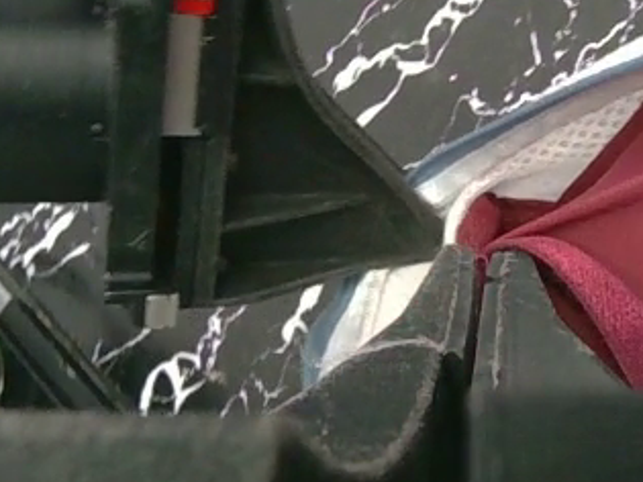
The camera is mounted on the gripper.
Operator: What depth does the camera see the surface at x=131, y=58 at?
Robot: Approximately 19.9 cm
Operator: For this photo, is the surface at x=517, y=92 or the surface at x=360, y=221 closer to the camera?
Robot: The surface at x=360, y=221
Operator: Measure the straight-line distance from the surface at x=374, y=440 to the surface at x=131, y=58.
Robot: Approximately 14.4 cm
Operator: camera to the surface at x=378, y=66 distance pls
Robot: Approximately 42.7 cm
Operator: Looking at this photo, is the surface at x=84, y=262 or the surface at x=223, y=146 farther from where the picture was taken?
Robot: The surface at x=84, y=262
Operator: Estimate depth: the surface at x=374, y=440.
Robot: Approximately 7.3 cm
